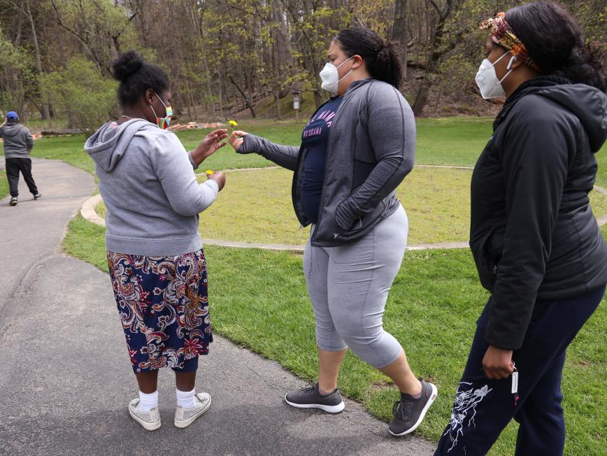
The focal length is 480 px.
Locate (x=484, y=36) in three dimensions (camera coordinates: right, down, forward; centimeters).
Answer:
(645, -684, 1696)

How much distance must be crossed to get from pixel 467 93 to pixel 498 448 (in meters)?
31.6

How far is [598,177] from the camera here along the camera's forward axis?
33.9 feet

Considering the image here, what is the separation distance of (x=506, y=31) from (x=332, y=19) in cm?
2589

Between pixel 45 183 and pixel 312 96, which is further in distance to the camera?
pixel 312 96

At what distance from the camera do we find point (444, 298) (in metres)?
3.97

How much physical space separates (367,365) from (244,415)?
0.84 m

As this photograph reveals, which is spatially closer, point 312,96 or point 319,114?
point 319,114

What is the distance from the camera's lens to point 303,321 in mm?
3645

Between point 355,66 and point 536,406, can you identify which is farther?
point 355,66

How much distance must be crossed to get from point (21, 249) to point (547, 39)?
6082 millimetres

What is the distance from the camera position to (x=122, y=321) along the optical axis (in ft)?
7.90

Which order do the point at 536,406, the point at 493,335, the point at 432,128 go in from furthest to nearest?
the point at 432,128 > the point at 536,406 > the point at 493,335

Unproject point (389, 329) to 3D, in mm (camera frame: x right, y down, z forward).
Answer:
(629, 744, 3493)

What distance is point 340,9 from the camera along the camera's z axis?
22.2 metres

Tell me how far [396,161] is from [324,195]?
36 cm

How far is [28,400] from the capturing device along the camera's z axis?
2807 millimetres

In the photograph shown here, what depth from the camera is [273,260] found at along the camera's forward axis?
197 inches

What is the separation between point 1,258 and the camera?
17.9 ft

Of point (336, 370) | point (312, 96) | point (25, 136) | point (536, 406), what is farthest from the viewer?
point (312, 96)

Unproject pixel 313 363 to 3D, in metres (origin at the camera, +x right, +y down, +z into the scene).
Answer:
(0.07, 0.88, 3.10)

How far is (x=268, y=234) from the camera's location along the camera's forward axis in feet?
20.4

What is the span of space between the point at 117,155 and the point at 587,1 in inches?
683
